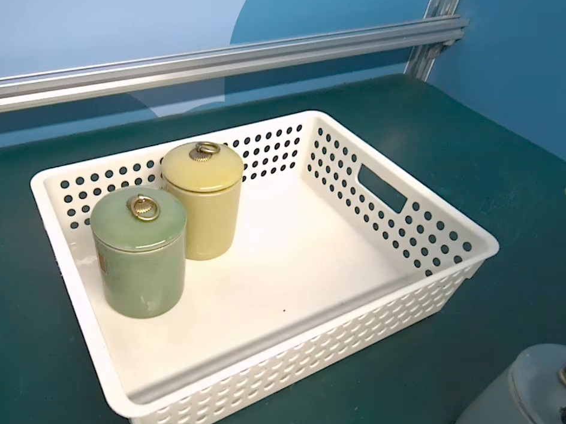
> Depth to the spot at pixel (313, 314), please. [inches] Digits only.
14.6
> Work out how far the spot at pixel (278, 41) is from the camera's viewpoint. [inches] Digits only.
25.7
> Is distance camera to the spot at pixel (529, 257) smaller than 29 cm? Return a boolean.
false
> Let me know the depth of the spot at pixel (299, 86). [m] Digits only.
0.740
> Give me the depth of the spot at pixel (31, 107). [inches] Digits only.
18.5
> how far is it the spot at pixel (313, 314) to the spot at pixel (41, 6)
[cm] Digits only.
45.5
